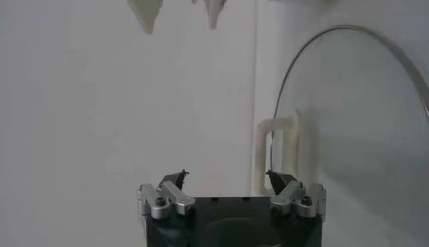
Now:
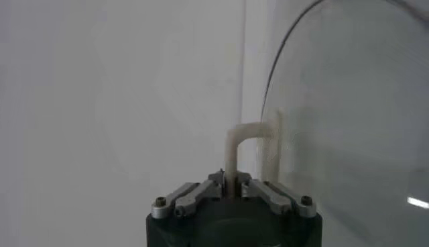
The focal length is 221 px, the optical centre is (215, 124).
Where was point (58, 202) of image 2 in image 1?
[93, 195]
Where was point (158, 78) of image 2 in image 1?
[180, 86]
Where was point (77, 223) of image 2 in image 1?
[109, 214]
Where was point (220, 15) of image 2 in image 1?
[234, 31]
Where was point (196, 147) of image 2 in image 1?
[213, 148]
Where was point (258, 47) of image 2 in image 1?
[268, 59]
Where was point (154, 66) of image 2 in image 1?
[176, 76]
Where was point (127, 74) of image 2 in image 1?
[153, 84]
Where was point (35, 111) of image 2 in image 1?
[75, 116]
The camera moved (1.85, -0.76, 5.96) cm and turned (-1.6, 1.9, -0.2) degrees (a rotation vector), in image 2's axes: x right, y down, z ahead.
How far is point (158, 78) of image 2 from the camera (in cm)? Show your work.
Same point in image 1: (180, 86)
Lens distortion: small
Without the rotation = (180, 86) rotated by (1.6, -1.9, 0.2) degrees = (172, 79)
Disparity in x = 172 − 158 = 14 px
Pixels from centre = 172 − 215 = -43 px
Depth = (focal length × move right − pixels from centre × move ahead) ÷ disparity = (221 × 1.85 − (-43) × 5.96) ÷ 14 = (408.85 − (-256.28)) ÷ 14 = 665.13 ÷ 14 = 47.5 cm
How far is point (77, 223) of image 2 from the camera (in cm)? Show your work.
Same point in image 1: (109, 214)
Lens distortion: small
Without the rotation = (109, 214) rotated by (1.6, -1.9, 0.2) degrees = (101, 208)
Disparity in x = 101 − 77 = 24 px
Pixels from centre = 101 − 215 = -114 px
Depth = (focal length × move right − pixels from centre × move ahead) ÷ disparity = (221 × 1.85 − (-114) × 5.96) ÷ 24 = (408.85 − (-679.44)) ÷ 24 = 1088.29 ÷ 24 = 45.3 cm
